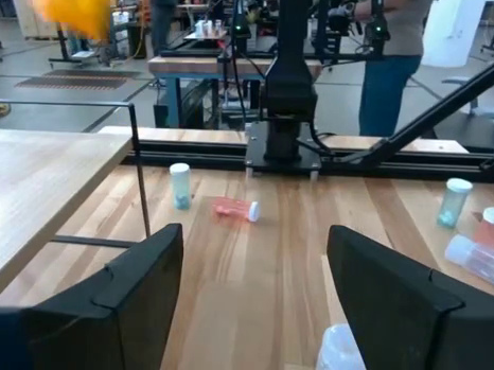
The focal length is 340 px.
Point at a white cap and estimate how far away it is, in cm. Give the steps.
Pixel: (460, 246)
Edges: (452, 262), (466, 237)
Span in the image = sqrt((466 - 452)^2 + (262 - 237)^2) = 29 px
True span: about 3.2 cm
Depth = focal length * true span / span in the image = 340 * 3.2 / 29 = 37.5 cm
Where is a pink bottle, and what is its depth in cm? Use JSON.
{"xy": [230, 207], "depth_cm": 48.2}
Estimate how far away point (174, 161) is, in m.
0.602
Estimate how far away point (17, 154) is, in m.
0.307
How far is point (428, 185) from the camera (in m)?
0.543
